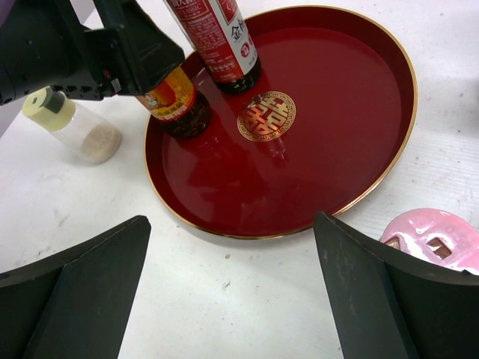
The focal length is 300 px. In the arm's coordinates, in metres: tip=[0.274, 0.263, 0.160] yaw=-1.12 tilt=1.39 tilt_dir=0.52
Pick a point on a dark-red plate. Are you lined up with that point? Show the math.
Dark-red plate: at (404, 112)
Spot straight below the gripper: (291, 273)
Error right in the picture: about 0.124 m
Error up in the picture: about 0.134 m
Picture right, in the arm's axes = (cos(yaw), sin(yaw)) = (cos(-1.12), sin(-1.12)) = (0.436, -0.900)
Picture up, in the arm's axes = (-sin(yaw), cos(yaw)) = (0.900, 0.436)
Move = error right * picture right + error up * picture up = 0.124 * (0.436, -0.900) + 0.134 * (0.900, 0.436) = (0.175, -0.053) m
Target = tip + move = (0.274, 0.263) + (0.175, -0.053) = (0.449, 0.210) m
Length of the move = sqrt(0.175^2 + (-0.053)^2) = 0.183 m
Lined up (within 0.02 m)? 0.183 >= 0.02, so no
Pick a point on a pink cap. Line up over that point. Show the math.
Pink cap: at (438, 239)
Spot straight below the gripper: (291, 273)
Error right in the picture: about 0.095 m
Error up in the picture: about -0.011 m, after correcting for the viewing angle (in raw pixels, the point is above the landing spot)
Picture right, in the arm's axes = (cos(yaw), sin(yaw)) = (cos(-1.12), sin(-1.12)) = (0.436, -0.900)
Picture up, in the arm's axes = (-sin(yaw), cos(yaw)) = (0.900, 0.436)
Move = error right * picture right + error up * picture up = 0.095 * (0.436, -0.900) + (-0.011) * (0.900, 0.436) = (0.032, -0.090) m
Target = tip + move = (0.274, 0.263) + (0.032, -0.090) = (0.306, 0.173) m
Length of the move = sqrt(0.032^2 + (-0.090)^2) = 0.096 m
Lined up to begin with (within 0.02 m)? 0.096 >= 0.02, so no
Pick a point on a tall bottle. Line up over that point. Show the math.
Tall bottle: at (221, 45)
Spot straight below the gripper: (291, 273)
Error right in the picture: about -0.033 m
Error up in the picture: about 0.214 m
Picture right, in the arm's axes = (cos(yaw), sin(yaw)) = (cos(-1.12), sin(-1.12)) = (0.436, -0.900)
Picture up, in the arm's axes = (-sin(yaw), cos(yaw)) = (0.900, 0.436)
Move = error right * picture right + error up * picture up = -0.033 * (0.436, -0.900) + 0.214 * (0.900, 0.436) = (0.178, 0.123) m
Target = tip + move = (0.274, 0.263) + (0.178, 0.123) = (0.452, 0.386) m
Length of the move = sqrt(0.178^2 + 0.123^2) = 0.216 m
Lined up to begin with (within 0.02 m)? 0.216 >= 0.02, so no
